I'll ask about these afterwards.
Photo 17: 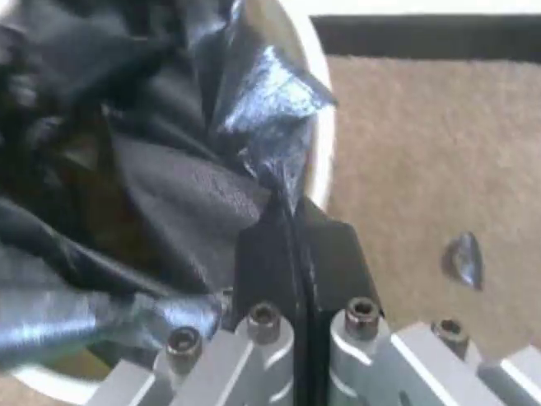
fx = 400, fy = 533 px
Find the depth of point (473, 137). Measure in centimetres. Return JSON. {"result_cm": 49.9}
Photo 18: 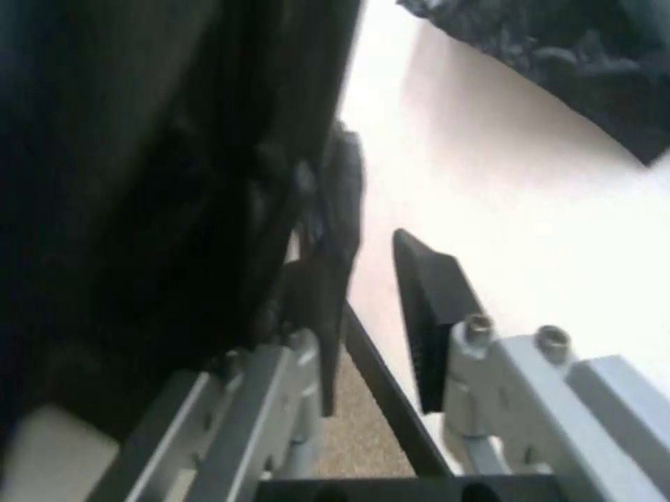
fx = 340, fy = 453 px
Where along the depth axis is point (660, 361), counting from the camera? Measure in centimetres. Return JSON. {"result_cm": 28.1}
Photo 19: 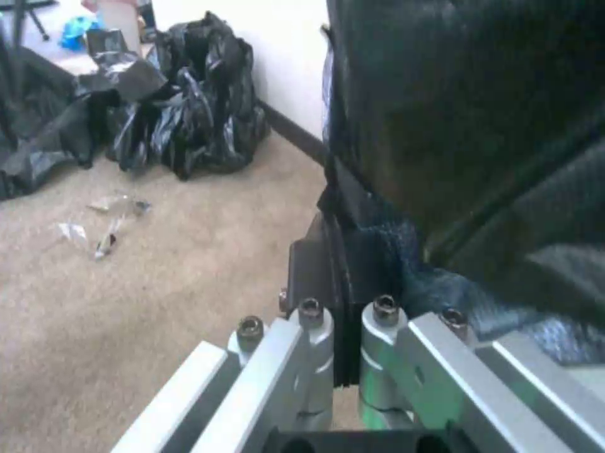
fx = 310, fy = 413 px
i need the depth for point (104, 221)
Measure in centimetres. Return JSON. {"result_cm": 67.8}
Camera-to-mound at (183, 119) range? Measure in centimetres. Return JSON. {"result_cm": 79.1}
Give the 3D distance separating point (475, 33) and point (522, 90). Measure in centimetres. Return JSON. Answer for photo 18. {"result_cm": 7.9}
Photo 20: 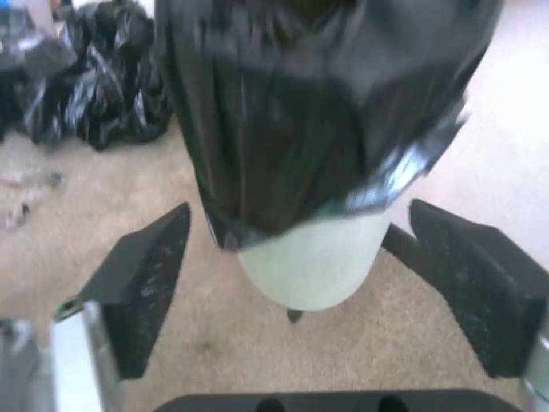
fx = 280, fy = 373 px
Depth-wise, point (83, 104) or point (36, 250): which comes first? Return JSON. {"result": "point (36, 250)"}
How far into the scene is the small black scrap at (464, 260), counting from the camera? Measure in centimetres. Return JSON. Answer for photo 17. {"result_cm": 45.5}
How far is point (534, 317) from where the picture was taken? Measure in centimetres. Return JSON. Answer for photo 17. {"result_cm": 42.5}
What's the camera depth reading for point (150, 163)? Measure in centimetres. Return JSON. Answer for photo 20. {"result_cm": 75.9}
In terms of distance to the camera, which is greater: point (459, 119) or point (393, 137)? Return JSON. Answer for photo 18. {"result": "point (393, 137)"}
